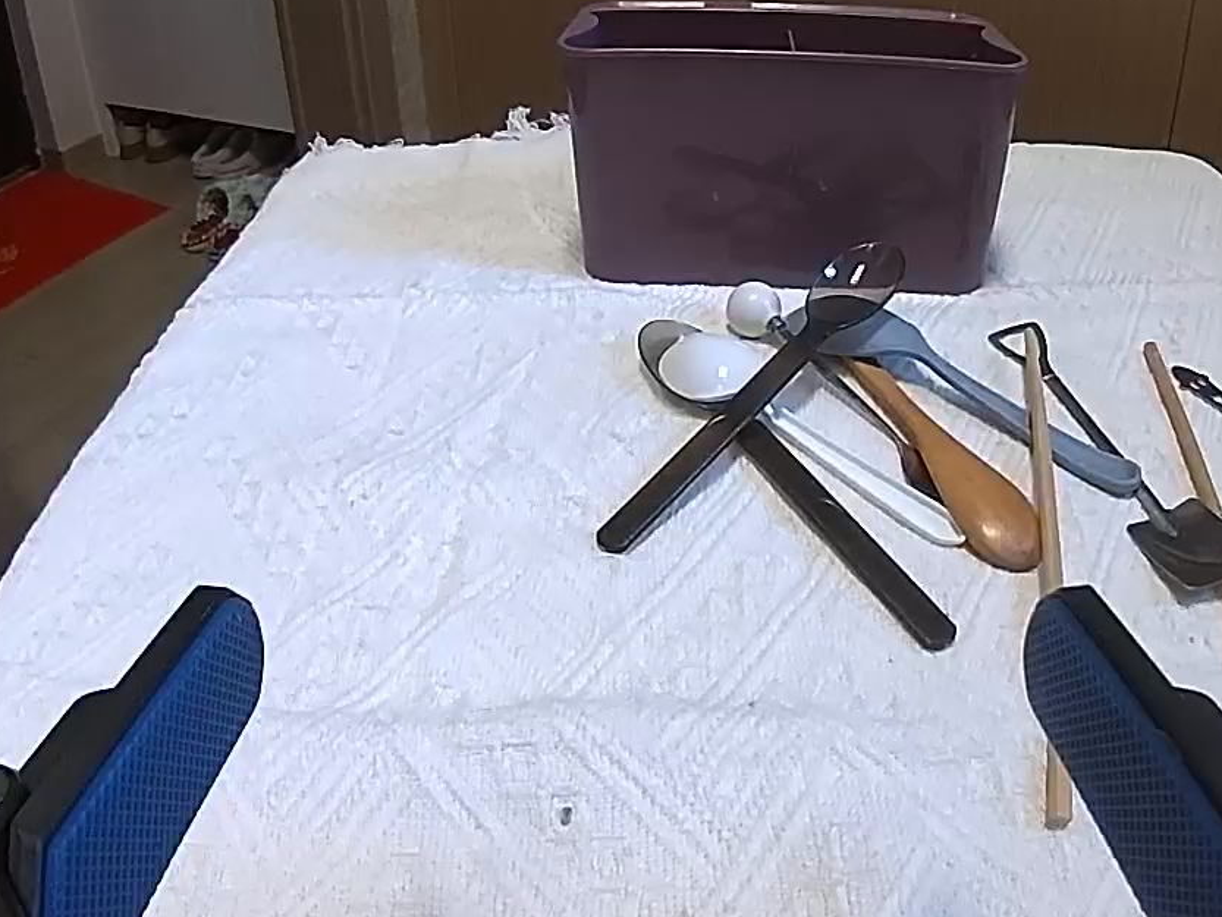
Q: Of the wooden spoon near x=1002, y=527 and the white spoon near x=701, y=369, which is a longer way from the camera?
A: the white spoon
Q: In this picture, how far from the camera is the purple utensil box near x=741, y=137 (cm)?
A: 35.4cm
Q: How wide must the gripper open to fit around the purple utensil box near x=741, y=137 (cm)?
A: 17.9cm
